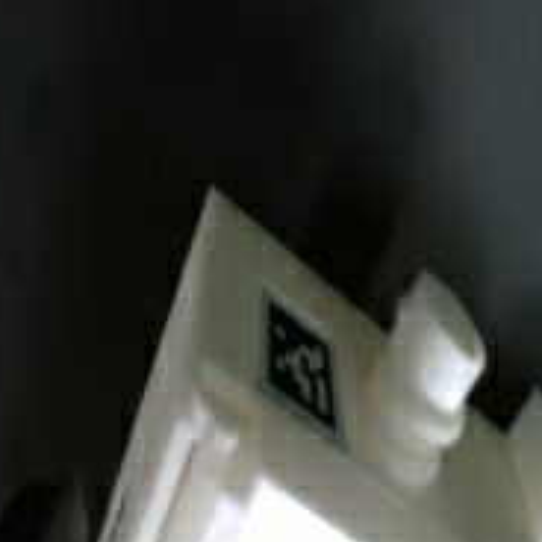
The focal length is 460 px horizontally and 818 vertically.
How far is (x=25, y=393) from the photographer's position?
0.163 metres

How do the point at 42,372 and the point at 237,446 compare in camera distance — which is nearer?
the point at 237,446

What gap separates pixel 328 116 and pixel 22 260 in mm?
97

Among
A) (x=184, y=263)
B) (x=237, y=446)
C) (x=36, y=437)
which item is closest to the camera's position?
(x=237, y=446)

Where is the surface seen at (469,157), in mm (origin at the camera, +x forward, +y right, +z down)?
(138, 60, -19)

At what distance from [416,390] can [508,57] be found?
6.0cm

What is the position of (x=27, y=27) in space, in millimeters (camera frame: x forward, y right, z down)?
(126, -64, -36)

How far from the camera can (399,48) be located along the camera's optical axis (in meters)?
0.128

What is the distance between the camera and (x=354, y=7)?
0.125m

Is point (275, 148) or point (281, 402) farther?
point (275, 148)

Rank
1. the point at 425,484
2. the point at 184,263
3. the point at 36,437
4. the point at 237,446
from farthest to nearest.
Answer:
the point at 36,437, the point at 184,263, the point at 425,484, the point at 237,446

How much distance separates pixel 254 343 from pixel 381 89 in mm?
56

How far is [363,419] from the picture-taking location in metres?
0.125

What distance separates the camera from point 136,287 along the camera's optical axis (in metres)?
0.151

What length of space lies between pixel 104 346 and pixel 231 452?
75mm

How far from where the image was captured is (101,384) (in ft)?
0.533

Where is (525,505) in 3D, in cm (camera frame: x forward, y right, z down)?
(15.5, 8.6, 4.5)

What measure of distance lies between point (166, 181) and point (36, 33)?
39 millimetres

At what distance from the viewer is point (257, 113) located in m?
0.134

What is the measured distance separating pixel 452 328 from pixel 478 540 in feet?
0.124

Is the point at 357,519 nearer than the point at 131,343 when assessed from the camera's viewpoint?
Yes

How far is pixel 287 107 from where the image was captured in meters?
0.133

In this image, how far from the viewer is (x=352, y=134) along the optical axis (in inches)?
5.36
